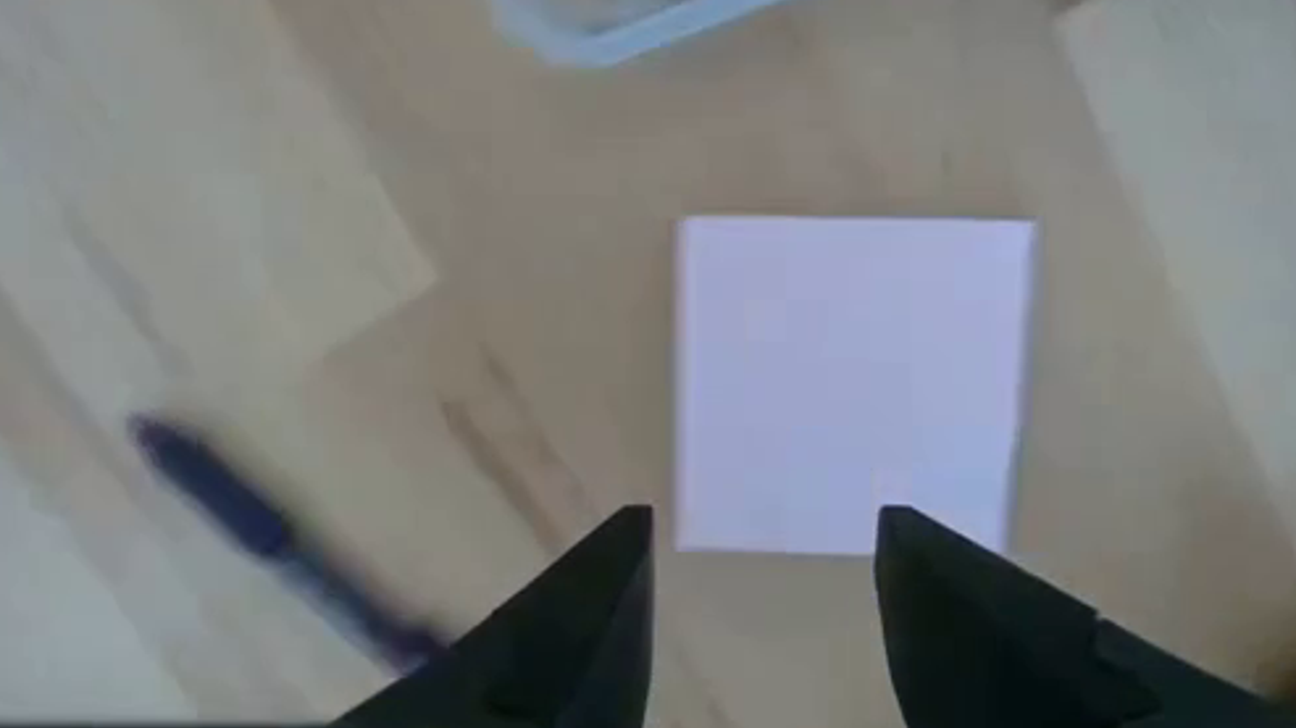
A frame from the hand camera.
(1) Looking at the square pink notepad at (855, 382), how wide is it? A rough figure will do.
Solution: 3 inches
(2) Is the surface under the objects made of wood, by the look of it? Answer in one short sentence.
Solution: Yes, it looks like wood.
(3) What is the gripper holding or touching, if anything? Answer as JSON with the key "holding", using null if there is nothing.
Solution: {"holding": null}
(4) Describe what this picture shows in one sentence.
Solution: Two dark gripper fingers are over a light wooden surface with a pale square pad, a dark pen, and part of a light blue object at the top edge.
